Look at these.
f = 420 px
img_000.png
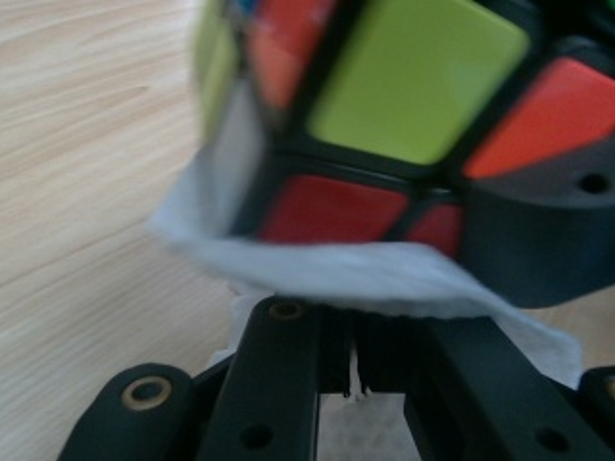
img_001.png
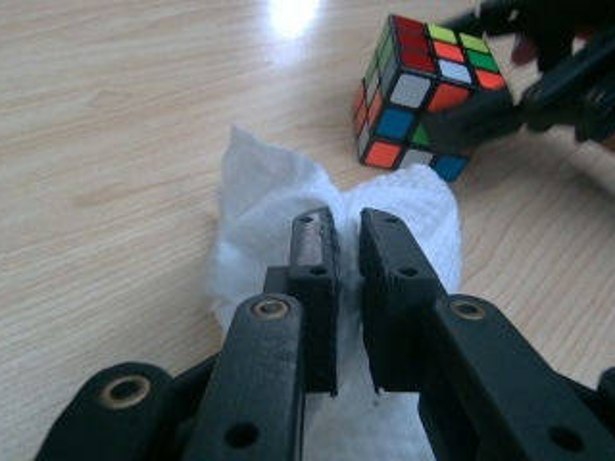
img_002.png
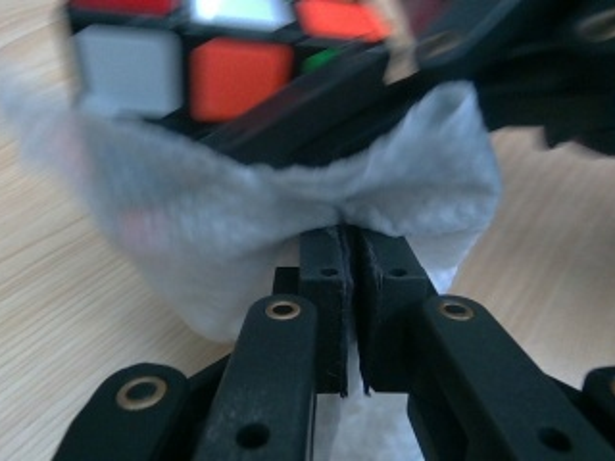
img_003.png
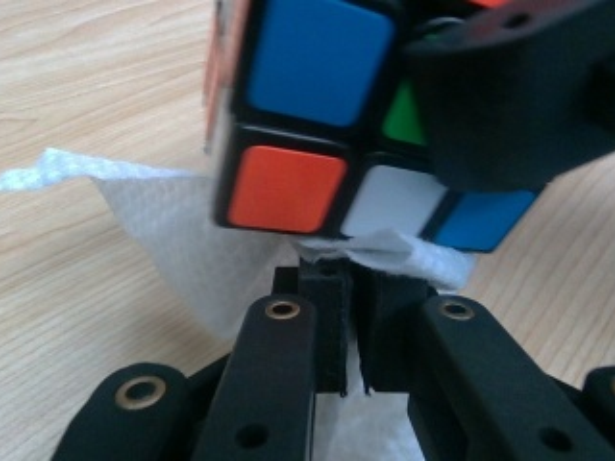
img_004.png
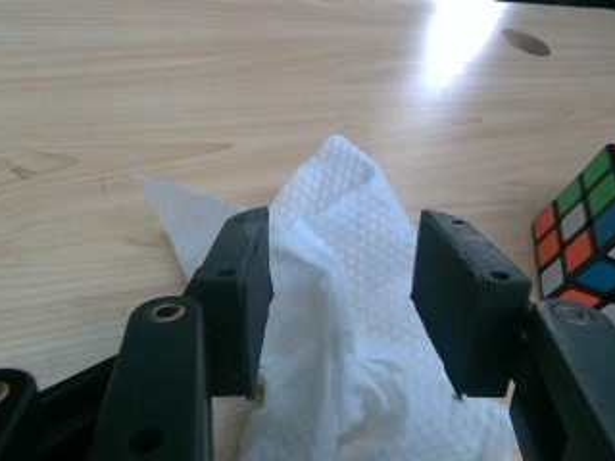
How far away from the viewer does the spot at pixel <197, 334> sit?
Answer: 2.5 inches
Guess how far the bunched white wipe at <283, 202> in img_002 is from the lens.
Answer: 3.2 inches
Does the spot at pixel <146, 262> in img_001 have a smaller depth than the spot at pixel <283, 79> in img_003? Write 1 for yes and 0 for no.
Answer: 0
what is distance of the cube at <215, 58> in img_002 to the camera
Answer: 2.7 inches
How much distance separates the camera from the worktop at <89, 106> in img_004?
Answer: 8.4 inches
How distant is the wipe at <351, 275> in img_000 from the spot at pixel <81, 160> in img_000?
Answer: 6.0 inches
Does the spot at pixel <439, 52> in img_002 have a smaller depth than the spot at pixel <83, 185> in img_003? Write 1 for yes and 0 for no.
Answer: 1
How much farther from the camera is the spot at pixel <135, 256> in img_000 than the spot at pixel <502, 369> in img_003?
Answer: 3.9 inches
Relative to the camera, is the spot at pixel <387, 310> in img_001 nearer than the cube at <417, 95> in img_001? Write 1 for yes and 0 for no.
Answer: 1
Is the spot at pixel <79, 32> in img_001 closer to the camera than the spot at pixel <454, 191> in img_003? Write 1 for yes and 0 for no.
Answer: 0
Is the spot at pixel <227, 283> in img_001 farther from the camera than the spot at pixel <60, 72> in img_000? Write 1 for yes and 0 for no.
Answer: 0
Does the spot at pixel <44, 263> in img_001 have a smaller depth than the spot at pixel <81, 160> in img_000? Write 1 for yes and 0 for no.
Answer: 1
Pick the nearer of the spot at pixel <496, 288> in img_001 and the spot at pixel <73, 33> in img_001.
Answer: the spot at pixel <496, 288> in img_001
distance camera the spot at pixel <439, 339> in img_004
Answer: 3.4 inches
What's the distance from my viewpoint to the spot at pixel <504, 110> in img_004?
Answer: 11.9 inches
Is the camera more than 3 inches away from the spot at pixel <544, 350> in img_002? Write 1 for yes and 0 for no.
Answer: 1
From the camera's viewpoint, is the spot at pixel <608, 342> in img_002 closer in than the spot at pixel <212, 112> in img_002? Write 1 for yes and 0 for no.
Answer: 0
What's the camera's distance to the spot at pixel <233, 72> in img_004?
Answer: 10.3 inches
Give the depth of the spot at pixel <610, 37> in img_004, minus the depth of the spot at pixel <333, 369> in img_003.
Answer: 14.6 inches
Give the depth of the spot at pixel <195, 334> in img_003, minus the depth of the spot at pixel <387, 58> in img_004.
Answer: -7.0 inches
